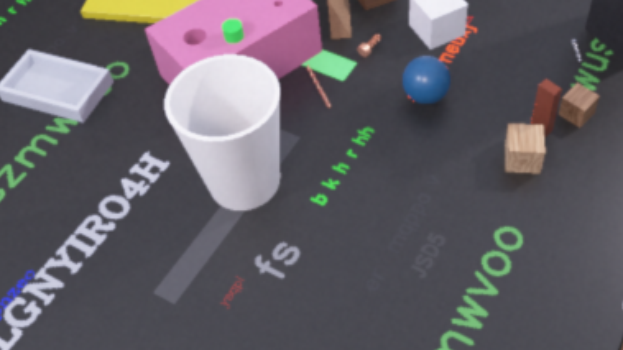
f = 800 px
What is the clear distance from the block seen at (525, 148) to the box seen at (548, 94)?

0.4 in

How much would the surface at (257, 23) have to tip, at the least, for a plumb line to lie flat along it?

90 deg

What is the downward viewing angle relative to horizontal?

54 deg

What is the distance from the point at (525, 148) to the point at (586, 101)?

3.0 in

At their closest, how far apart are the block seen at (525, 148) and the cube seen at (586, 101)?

1.5 in

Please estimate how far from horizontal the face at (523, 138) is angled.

0 deg

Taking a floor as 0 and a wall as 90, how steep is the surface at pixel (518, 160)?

89 deg

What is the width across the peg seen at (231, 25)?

0.6 in

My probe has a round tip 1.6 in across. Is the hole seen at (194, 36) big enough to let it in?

no

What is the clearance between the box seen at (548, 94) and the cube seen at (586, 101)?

0.7 in

